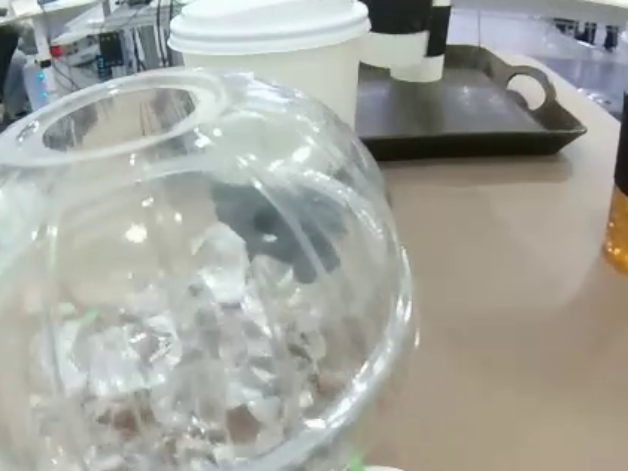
What's the distance from my viewpoint to the surface at x=402, y=145?
Answer:
about 439 millimeters
Which is farther from the spot the photo was taken from, the dome seen at x=173, y=330 or the surface at x=33, y=75?
Answer:
the surface at x=33, y=75
Could you tell me how far apart the surface at x=478, y=327 and the dome seen at x=173, y=330 really are?
Answer:
about 240 millimeters
Looking at this photo, what's the depth of the surface at x=525, y=125?
Answer:
about 511 millimeters
Distance to the surface at x=478, y=327 exceeds distance to the surface at x=291, y=79 by how much?
Answer:
about 81 millimeters
how far between the surface at x=291, y=79 and the surface at x=525, y=125
Answer:
about 381 millimeters
From where the camera is, is the surface at x=449, y=321 the more distant one compared to the surface at x=149, y=61? (yes/no)
Answer:
no
What is the direct line distance between the surface at x=449, y=321 and the surface at x=402, y=145?
Answer:
about 192 millimeters
